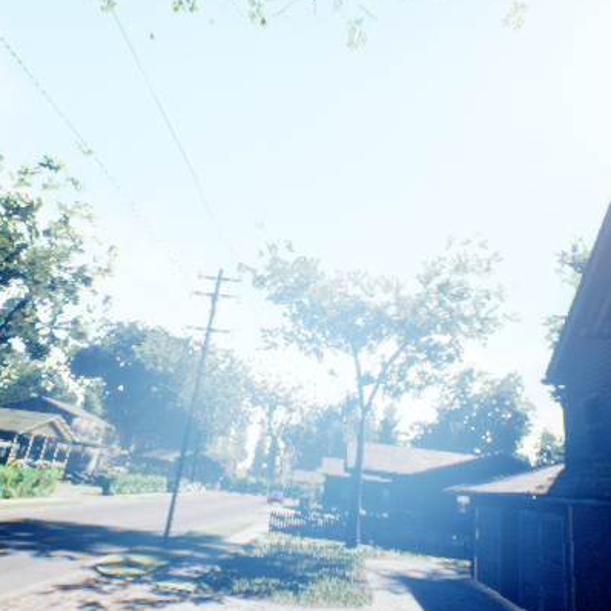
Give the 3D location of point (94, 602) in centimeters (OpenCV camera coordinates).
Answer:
(-452, 643, 1075)

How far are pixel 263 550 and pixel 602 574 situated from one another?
14558mm

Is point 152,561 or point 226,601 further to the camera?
point 152,561

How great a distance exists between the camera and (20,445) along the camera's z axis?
55.3 metres

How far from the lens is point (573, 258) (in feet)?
141

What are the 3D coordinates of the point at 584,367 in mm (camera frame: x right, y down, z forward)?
(7758, 1744, 13222)

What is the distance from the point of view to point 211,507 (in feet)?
145

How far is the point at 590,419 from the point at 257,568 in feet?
38.9

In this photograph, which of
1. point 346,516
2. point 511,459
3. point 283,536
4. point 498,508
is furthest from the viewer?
point 346,516

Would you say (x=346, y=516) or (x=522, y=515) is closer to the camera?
(x=522, y=515)

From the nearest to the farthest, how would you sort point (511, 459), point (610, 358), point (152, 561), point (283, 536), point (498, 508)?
point (610, 358), point (152, 561), point (498, 508), point (283, 536), point (511, 459)

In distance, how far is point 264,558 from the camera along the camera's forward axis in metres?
19.3

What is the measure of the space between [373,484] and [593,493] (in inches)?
2139

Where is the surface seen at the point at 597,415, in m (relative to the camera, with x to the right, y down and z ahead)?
(8.51, 3.20, 13.79)

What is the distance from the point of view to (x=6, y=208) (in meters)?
30.2

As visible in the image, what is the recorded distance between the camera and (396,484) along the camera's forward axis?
48.8 m

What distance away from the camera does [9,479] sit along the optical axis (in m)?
30.2

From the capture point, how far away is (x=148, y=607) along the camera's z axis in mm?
11038

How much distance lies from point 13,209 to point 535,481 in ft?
102

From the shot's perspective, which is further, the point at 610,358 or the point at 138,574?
the point at 138,574

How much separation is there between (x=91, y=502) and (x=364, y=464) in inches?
757

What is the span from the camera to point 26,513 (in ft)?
82.5

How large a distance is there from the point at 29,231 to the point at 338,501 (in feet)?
150
